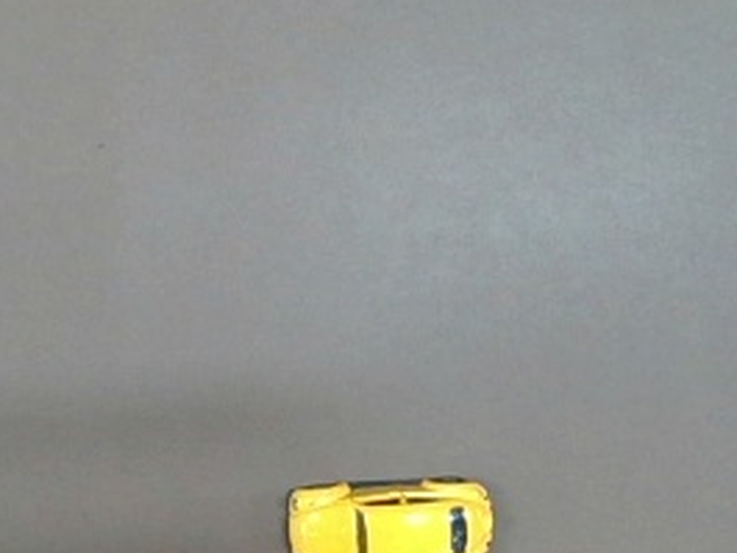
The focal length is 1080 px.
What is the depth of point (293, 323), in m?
0.573
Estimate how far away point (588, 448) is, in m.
0.574
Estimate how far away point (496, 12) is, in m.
0.551
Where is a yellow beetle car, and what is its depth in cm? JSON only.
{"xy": [387, 523], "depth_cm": 55.2}
